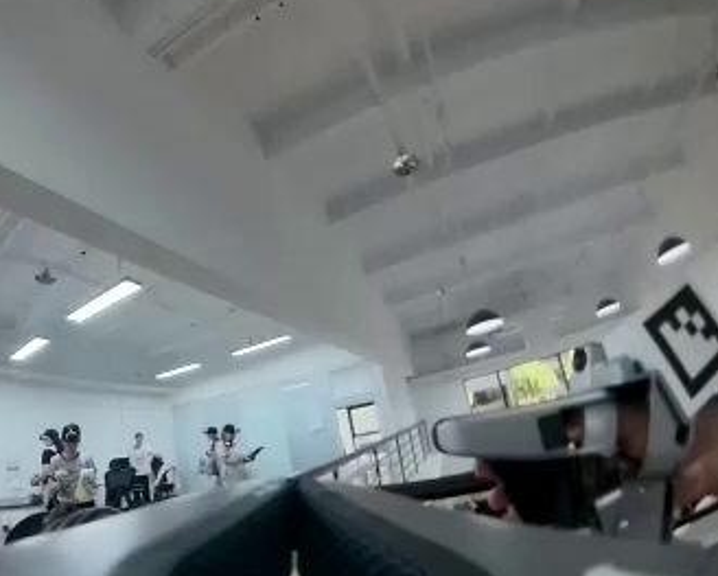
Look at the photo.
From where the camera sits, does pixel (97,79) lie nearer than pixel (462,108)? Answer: Yes
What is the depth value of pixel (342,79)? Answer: It's about 2.63 m away.
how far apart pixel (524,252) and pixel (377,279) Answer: 3.04 m or so.
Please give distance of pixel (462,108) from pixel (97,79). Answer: 3.32 m or so.
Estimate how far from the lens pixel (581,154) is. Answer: It's roughly 4.37 m from the lens.
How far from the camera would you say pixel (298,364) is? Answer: Roughly 6.78 m from the viewpoint.
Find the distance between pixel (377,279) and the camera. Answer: Roughly 6.27 m from the viewpoint.
